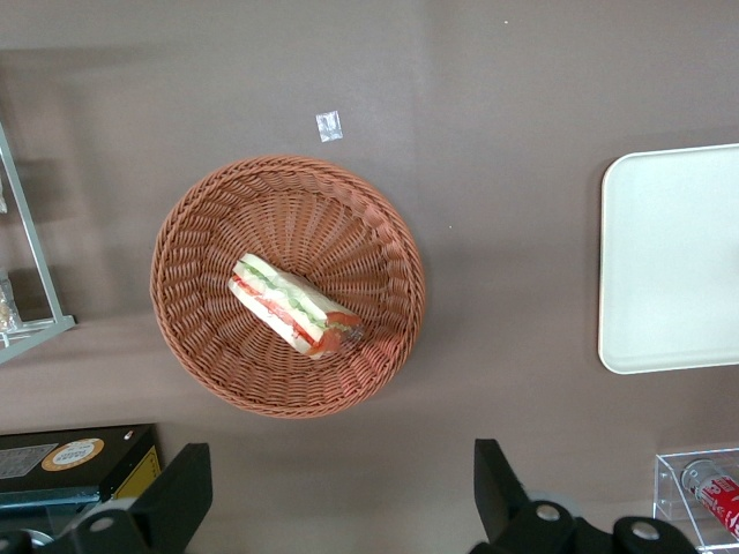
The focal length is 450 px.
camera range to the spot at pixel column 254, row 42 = 18.8 in.
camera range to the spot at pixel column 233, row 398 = 20.1 in.
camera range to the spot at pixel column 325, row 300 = 18.2 in.
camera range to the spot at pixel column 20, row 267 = 20.9 in.
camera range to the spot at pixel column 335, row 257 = 20.2 in.
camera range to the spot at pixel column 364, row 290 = 20.6 in.
